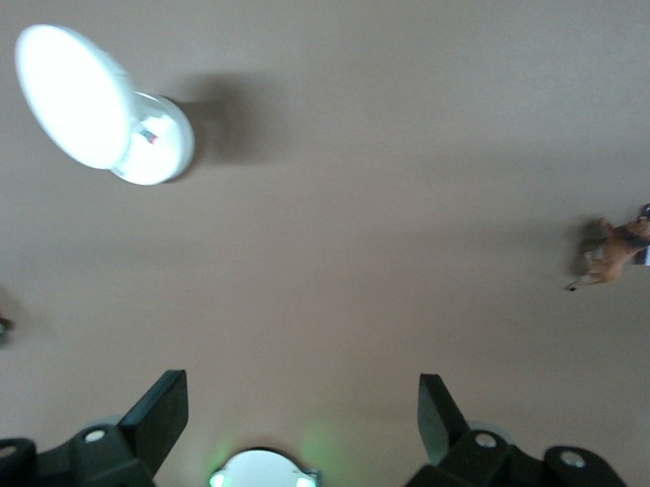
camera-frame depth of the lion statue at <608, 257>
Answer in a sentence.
From the viewpoint of this photo, the lion statue at <608, 257> is 20.0 in away.
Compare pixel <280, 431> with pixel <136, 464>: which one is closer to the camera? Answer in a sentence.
Comparing how far pixel <280, 431> and pixel <136, 464> are from the camera, the nearer is pixel <136, 464>.
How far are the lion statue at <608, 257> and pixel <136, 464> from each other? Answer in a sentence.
Taking depth into account, the lion statue at <608, 257> and pixel <136, 464> are 23.1 in apart.
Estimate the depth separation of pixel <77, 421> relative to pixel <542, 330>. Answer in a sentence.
The range offset of pixel <77, 421> beyond pixel <542, 330> is 4.5 in.
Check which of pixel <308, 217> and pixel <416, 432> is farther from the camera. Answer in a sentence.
Of the two, pixel <308, 217> and pixel <416, 432>, the farther is pixel <416, 432>.
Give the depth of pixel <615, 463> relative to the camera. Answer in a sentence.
Pixel <615, 463> lies at roughly 26.1 in from the camera.
